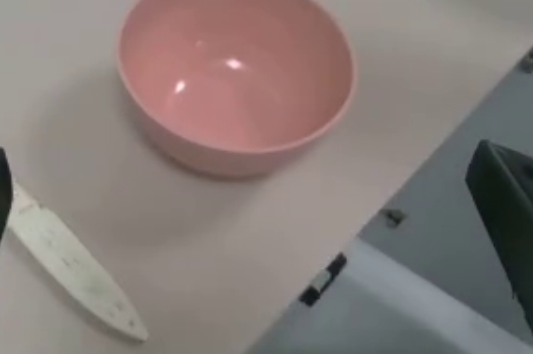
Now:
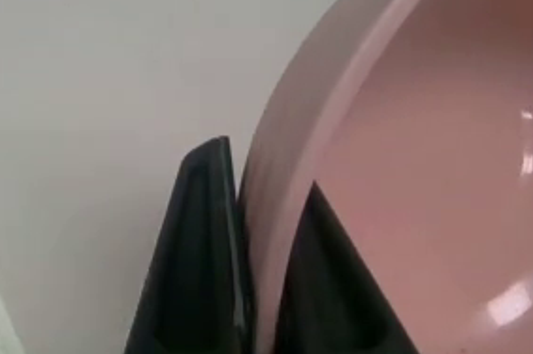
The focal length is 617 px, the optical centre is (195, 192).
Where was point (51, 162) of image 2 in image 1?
[82, 96]
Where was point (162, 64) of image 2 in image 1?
out of view
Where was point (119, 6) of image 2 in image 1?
out of view
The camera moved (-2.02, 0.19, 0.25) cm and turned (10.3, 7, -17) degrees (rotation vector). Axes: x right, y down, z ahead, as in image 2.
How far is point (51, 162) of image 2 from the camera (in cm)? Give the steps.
In image 1: (82, 96)
Lens distortion: small
With the camera's turn undone = (82, 96) rotated by (-10.3, -7, 17) degrees = (23, 165)
Shift in x = 23 − 51 = -28 px
Pixels from centre = 23 − 195 = -172 px
Depth = (focal length × move right − pixels from centre × move ahead) / shift = (617 × (-2.02) − (-172) × 0.25) / (-28) = (-1246.34 − (-43)) / (-28) = -1203.34 / (-28) = 43.0 cm
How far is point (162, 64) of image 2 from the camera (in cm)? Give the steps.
In image 1: out of view, so can't triangulate
Depth ≈ 54.6 cm
